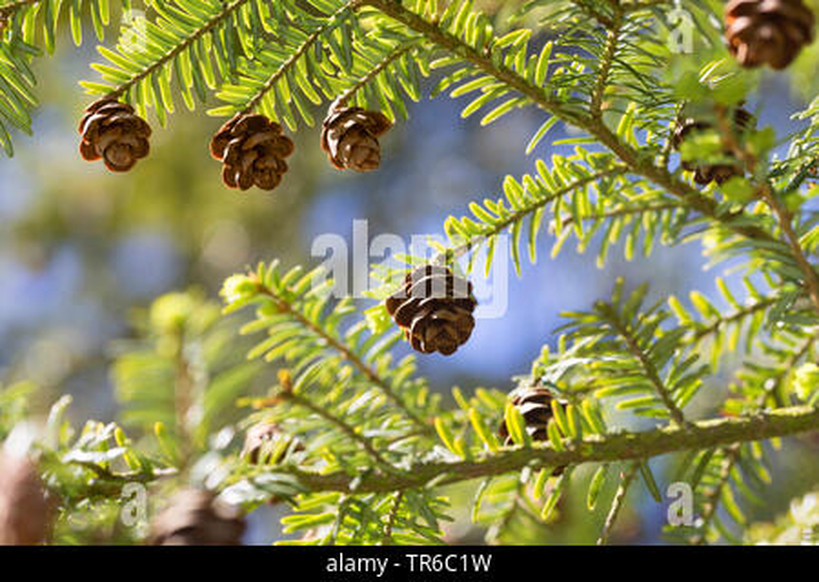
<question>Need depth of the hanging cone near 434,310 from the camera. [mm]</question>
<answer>242 millimetres from the camera.</answer>
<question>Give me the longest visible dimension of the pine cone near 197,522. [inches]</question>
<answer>Around 0.7 inches long.</answer>
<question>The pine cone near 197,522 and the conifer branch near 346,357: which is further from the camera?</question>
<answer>The farther one is the conifer branch.</answer>
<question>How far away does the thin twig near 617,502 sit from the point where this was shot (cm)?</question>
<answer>Roughly 24.3 centimetres.</answer>
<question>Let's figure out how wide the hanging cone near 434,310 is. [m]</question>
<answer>It measures about 0.019 metres.</answer>
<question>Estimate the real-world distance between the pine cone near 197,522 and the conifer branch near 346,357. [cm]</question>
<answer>I get 7.6 centimetres.</answer>
